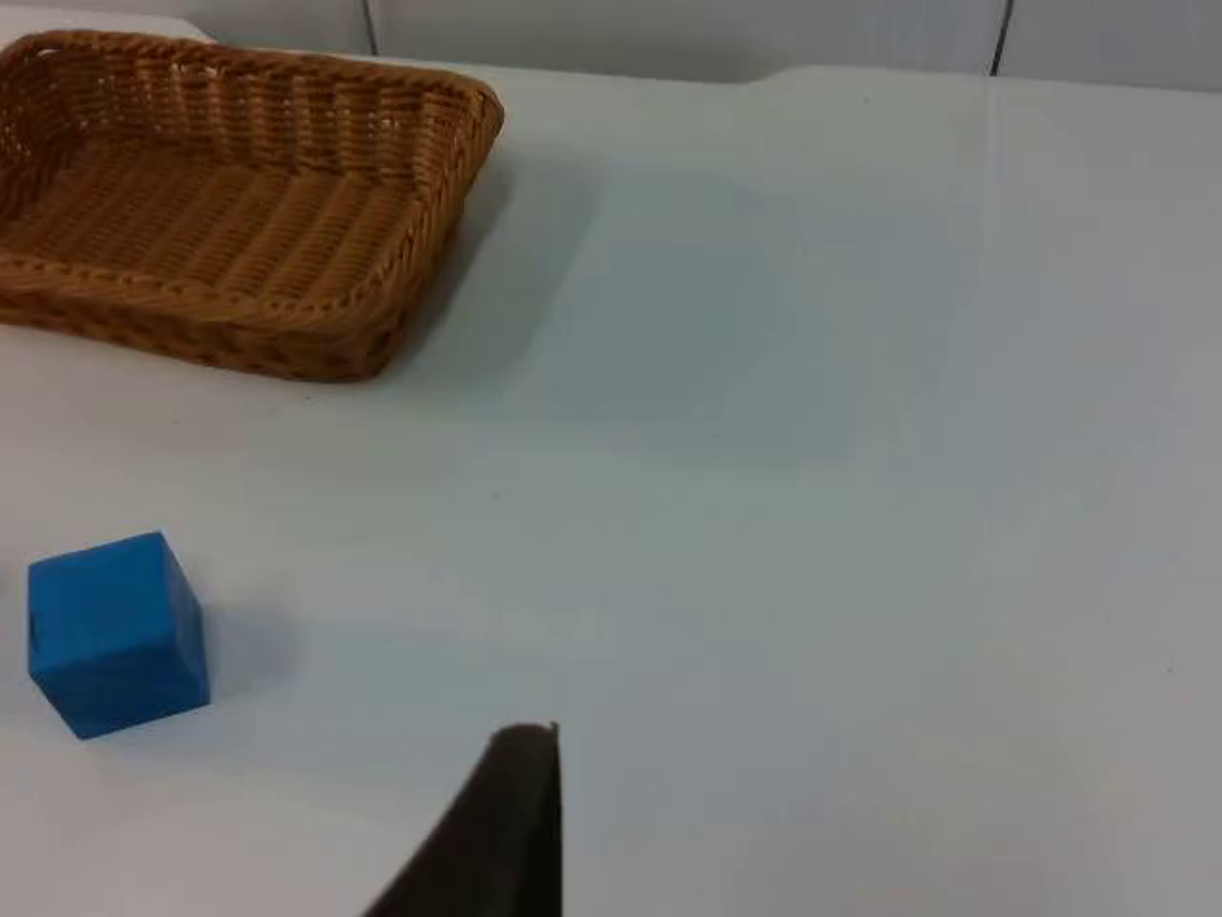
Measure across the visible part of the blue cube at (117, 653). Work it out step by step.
True size ≈ 6.6 cm
Edges: (92, 549), (135, 722)
Size in pixels = √((135 - 92)² + (722 - 549)²) = 178 px
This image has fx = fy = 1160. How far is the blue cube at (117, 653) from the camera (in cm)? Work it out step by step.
Distance = focal length · true size / size in pixels = 1160 · 6.6 / 178 = 43.0 cm
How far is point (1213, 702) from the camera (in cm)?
43.1
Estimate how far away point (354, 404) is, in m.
0.548
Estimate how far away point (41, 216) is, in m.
0.634
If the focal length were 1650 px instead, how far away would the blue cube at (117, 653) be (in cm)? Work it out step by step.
Distance = focal length · true size / size in pixels = 1650 · 6.6 / 178 = 61.2 cm
